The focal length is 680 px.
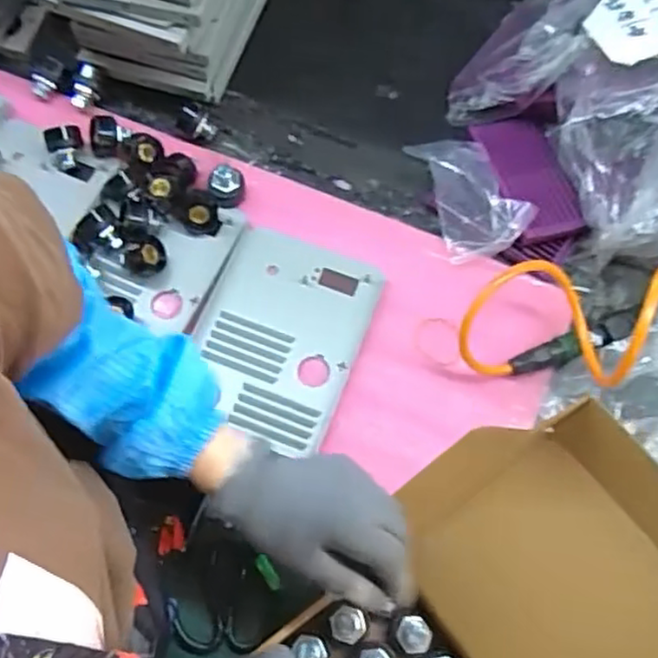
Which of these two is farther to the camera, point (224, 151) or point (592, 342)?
point (224, 151)

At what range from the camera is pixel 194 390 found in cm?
44.9

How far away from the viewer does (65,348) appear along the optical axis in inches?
16.41

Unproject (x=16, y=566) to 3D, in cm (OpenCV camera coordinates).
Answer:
(-12.2, 9.3, 25.7)

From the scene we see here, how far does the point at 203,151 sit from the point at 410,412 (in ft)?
1.18

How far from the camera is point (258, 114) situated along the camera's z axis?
2.533 feet

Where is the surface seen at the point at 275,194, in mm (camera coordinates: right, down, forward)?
(-58, -140, 731)

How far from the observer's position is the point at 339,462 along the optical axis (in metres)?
0.48

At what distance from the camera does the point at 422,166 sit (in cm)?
73.7

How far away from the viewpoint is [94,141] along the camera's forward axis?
0.74 metres

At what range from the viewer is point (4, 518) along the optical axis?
0.869ft

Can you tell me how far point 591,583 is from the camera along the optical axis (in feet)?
1.51

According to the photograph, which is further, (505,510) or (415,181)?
(415,181)

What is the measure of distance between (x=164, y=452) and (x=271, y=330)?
0.815 ft

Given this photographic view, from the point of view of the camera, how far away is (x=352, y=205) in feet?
2.39

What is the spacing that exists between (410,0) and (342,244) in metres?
0.34

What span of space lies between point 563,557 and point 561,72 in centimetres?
46.8

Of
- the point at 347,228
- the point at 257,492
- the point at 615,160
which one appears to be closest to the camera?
the point at 257,492

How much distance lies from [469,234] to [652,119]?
184 mm

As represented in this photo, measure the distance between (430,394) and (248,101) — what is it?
389 millimetres

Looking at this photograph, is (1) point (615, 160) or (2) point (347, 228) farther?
(2) point (347, 228)

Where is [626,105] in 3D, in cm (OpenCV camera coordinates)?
(26.1, -19.5, 62.8)

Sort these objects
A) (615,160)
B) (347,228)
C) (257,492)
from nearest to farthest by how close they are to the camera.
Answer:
1. (257,492)
2. (615,160)
3. (347,228)
